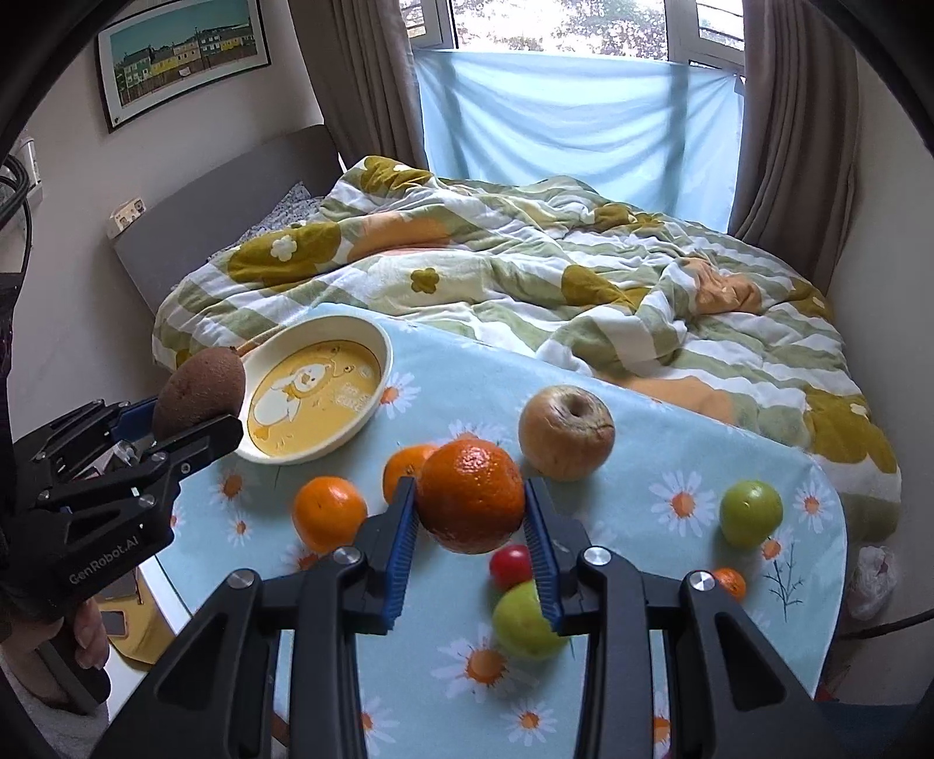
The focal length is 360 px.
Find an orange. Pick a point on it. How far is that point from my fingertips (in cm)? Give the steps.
Where the fingertips would meet: at (470, 497), depth ≈ 12.9 cm
Orange: at (471, 497), depth ≈ 10.1 cm
Ahead = object depth - fingertip depth = 10.1 - 12.9 = -2.8 cm
Right of the fingertips ≈ 0.0 cm
Down from the fingertips ≈ -0.8 cm
Straight-line distance = sqrt(ahead^2 + right^2 + down^2) = sqrt((-2.8)^2 + 0.0^2 + (-0.8)^2) = 2.9 cm
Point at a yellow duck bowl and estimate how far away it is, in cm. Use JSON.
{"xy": [314, 396], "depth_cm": 35.6}
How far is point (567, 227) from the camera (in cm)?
93.5
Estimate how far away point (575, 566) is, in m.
0.072
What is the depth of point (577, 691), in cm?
16.9
